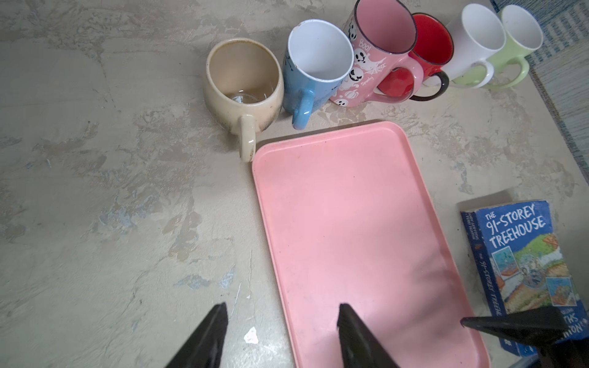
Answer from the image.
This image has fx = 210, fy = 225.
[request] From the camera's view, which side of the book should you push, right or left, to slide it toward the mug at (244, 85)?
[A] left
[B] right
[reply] [B] right
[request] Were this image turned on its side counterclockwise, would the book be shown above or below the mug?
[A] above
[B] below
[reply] [A] above
